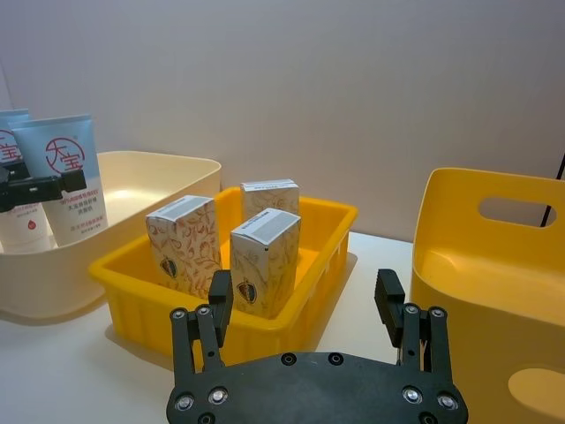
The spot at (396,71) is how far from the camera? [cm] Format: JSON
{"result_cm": 42.6}

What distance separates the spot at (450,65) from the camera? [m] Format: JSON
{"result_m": 0.402}

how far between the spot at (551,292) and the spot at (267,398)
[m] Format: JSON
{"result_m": 0.416}

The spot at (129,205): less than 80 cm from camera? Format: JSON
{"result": true}

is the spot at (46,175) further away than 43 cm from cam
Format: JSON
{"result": false}

